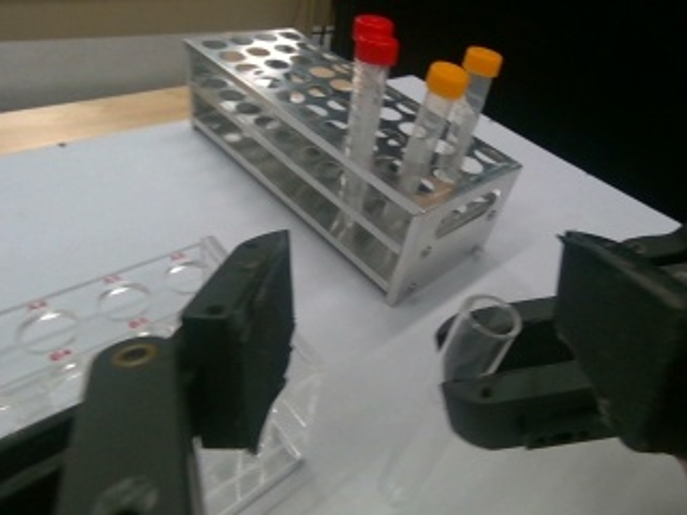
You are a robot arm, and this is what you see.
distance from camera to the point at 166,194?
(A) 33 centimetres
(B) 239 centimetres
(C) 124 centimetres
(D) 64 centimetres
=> (A) 33 centimetres
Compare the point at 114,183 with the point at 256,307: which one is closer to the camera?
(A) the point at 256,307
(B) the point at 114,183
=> (A) the point at 256,307
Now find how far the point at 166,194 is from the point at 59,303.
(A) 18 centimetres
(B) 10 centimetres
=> (A) 18 centimetres
